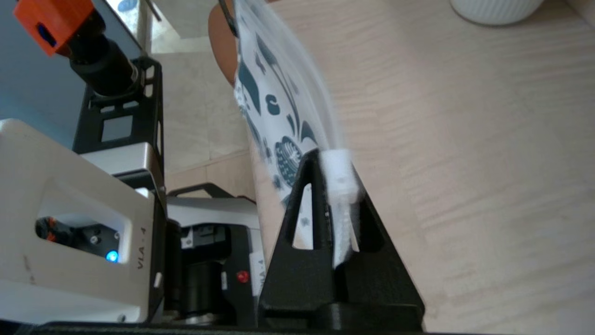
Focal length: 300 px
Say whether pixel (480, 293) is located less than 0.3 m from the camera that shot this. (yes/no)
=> yes
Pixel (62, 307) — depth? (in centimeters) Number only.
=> 31.4
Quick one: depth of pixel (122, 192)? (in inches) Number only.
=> 16.1
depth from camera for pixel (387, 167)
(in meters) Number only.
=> 0.260
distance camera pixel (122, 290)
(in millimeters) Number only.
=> 370
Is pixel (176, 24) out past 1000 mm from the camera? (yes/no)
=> yes
